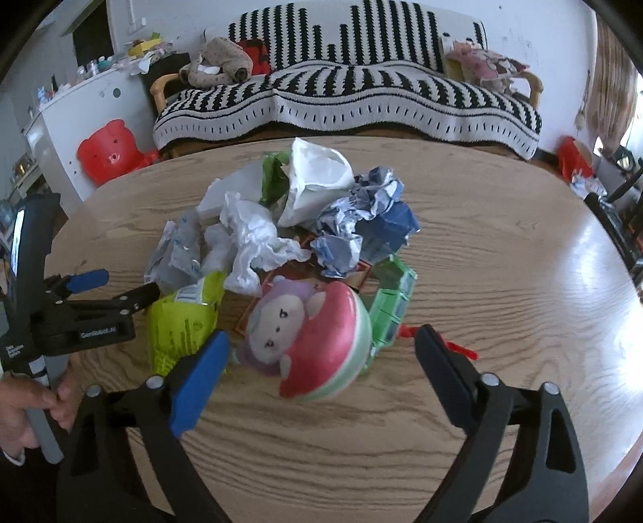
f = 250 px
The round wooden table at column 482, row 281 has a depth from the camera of 18.4 cm.
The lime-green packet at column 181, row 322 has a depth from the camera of 13.2 cm.
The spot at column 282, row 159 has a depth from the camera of 17.2 cm.
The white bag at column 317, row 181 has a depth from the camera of 16.1 cm.
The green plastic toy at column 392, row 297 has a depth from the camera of 13.8 cm.
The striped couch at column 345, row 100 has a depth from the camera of 68.7 cm.
